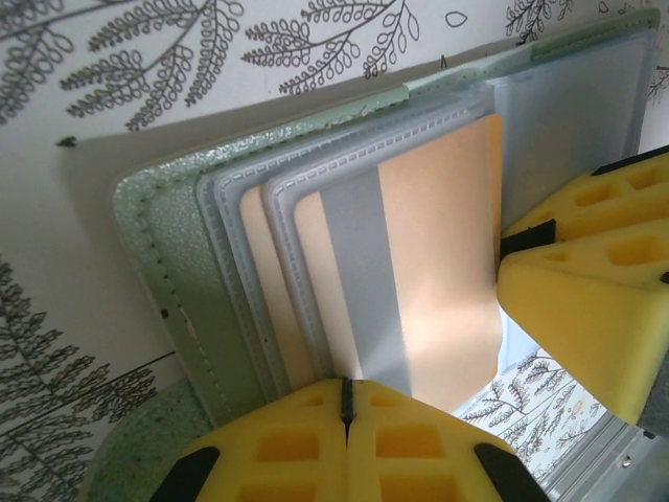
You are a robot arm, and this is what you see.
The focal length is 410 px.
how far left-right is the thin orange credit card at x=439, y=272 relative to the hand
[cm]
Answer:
2.3 cm to the right
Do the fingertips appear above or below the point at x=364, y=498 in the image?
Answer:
above
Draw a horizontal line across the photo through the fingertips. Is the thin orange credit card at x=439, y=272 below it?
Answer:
no
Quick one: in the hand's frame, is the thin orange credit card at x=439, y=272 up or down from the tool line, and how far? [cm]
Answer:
2.4 cm up
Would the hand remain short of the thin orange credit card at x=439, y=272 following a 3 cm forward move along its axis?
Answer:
no
